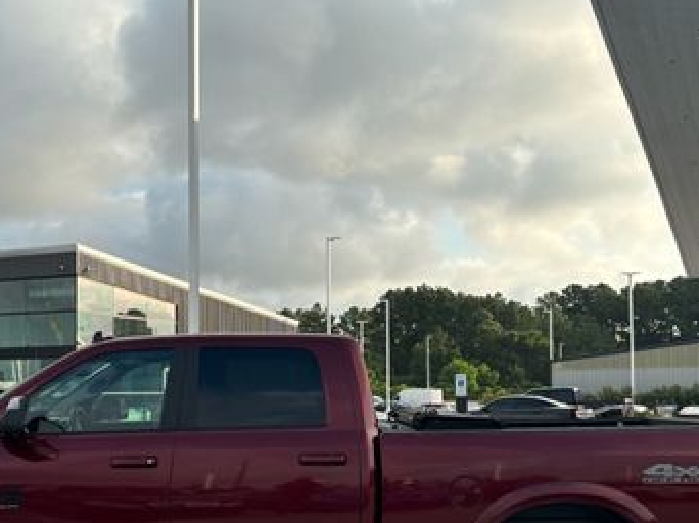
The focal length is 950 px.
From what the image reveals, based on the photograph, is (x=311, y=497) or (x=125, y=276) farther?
(x=125, y=276)

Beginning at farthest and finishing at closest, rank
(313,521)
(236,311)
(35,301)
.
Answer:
(236,311) > (35,301) > (313,521)

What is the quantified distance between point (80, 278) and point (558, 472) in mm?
34060

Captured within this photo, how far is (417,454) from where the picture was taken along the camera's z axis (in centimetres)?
496

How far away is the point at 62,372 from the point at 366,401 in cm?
169

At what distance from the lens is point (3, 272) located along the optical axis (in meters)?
37.9

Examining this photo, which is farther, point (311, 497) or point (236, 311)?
point (236, 311)

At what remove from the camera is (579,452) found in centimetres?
501

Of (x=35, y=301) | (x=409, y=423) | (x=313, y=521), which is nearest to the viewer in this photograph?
(x=313, y=521)

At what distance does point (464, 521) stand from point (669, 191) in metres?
29.4

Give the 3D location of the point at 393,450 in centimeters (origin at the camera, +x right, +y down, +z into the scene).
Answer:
(23, 99, 495)

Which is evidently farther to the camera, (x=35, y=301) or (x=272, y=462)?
(x=35, y=301)

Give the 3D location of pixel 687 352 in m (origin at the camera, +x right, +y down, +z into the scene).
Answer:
(24.17, 6.67, 70.91)

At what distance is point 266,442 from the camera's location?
16.3 feet

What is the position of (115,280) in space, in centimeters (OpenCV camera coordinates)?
(-1007, 82, 4040)

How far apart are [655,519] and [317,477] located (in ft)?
5.71

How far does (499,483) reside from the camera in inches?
195

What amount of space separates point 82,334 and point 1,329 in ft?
13.0

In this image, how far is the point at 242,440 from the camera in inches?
195

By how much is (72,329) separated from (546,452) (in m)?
33.8

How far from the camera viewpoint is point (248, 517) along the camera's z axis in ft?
15.9

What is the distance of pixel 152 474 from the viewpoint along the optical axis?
4.85 metres
